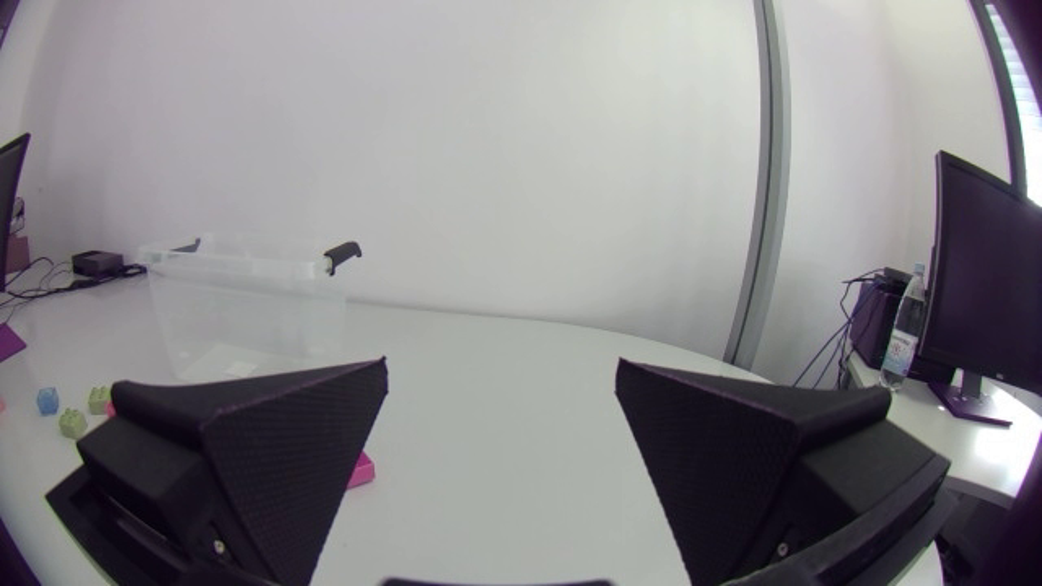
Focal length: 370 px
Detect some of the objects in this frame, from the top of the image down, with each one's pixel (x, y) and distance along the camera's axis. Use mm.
- clear plastic storage box: [227, 306]; 320 mm
- pink toy block: [363, 472]; 274 mm

